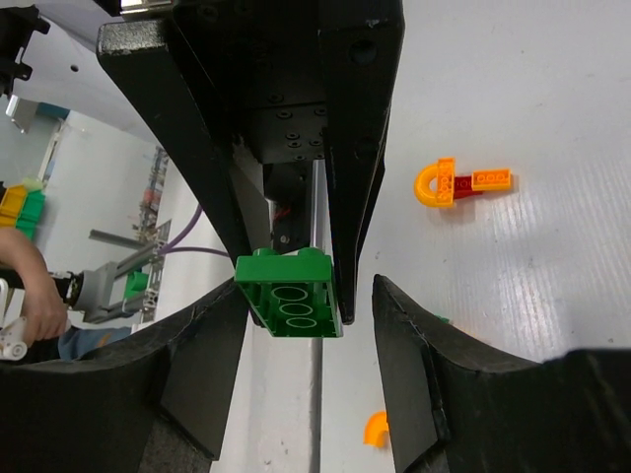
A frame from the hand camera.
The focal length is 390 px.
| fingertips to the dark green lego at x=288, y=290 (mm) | 12 |
